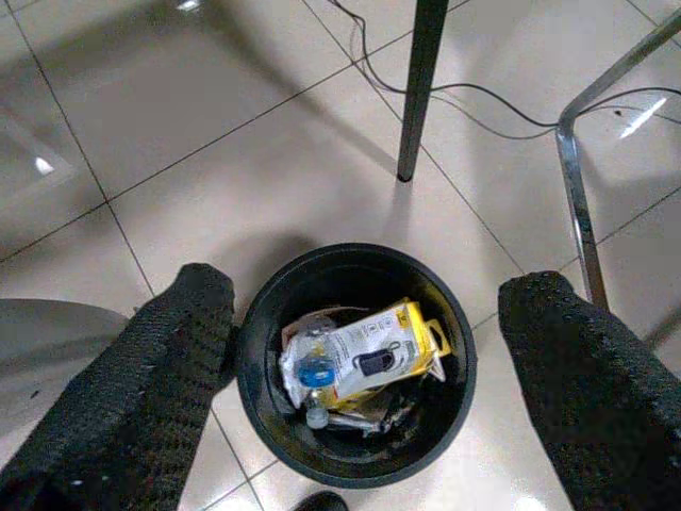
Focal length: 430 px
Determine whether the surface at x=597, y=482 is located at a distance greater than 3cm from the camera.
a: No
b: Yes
b
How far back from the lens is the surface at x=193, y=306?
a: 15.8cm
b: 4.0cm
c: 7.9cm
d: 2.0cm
c
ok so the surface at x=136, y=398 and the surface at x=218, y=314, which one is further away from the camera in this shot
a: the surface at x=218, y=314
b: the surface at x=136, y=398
a
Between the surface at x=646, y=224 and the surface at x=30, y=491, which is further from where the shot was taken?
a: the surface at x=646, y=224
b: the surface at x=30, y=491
a
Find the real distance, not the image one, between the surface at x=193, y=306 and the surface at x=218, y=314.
1.5cm
